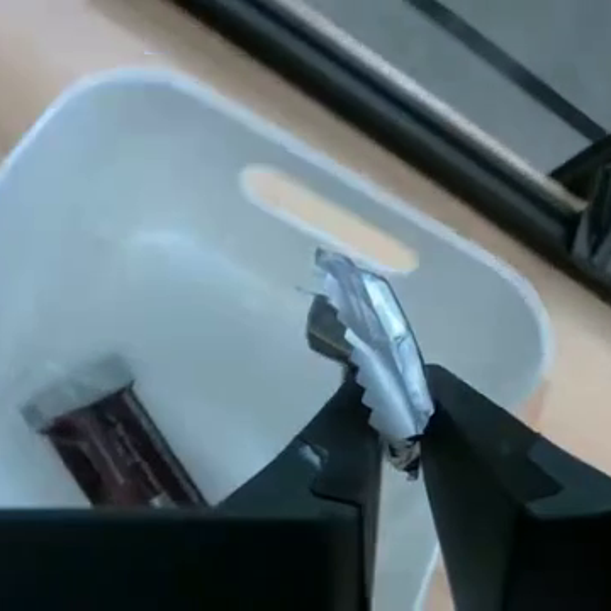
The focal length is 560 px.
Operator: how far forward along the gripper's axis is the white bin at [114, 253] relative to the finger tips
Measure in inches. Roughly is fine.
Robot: 4 in
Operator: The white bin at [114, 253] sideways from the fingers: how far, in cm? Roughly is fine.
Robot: left by 10 cm
